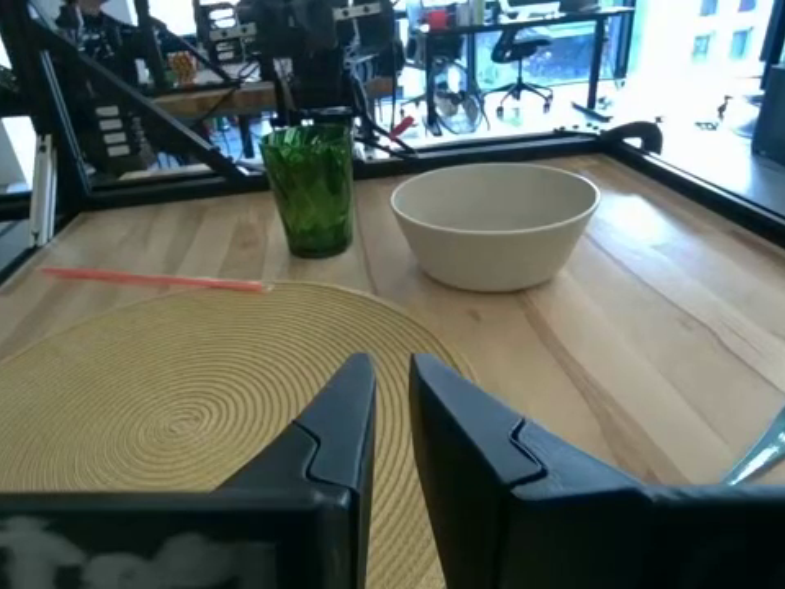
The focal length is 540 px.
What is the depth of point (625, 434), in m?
0.286
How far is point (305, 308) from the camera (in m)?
0.431
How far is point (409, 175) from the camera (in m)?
0.715
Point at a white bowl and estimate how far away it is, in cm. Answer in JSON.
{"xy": [493, 218], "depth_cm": 51.3}
